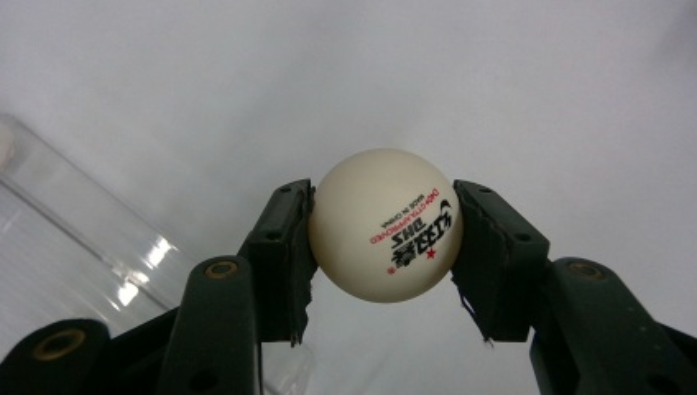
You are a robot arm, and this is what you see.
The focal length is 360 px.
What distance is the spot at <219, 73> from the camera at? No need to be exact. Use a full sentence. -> The distance between the camera and the spot at <219, 73> comes out to 0.23 meters.
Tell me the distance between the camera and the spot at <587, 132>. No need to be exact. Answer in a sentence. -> Seen from the camera, the spot at <587, 132> lies at a depth of 0.22 meters.
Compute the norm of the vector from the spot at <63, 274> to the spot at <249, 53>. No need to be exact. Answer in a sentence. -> The direct distance between the spot at <63, 274> and the spot at <249, 53> works out to 0.18 meters.
